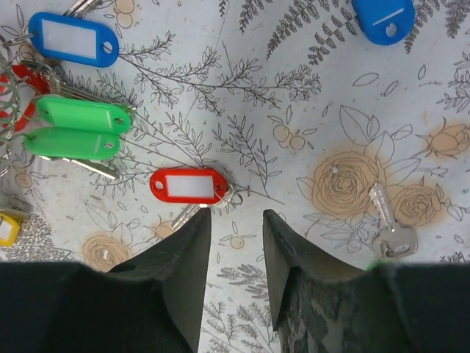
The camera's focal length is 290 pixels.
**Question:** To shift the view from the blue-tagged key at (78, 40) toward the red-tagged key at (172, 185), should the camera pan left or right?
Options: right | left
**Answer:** right

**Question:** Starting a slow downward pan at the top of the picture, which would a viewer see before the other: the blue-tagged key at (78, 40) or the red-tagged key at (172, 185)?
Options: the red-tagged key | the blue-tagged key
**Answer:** the blue-tagged key

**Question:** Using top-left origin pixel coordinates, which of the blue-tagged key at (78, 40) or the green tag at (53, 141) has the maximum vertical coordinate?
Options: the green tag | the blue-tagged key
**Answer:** the green tag

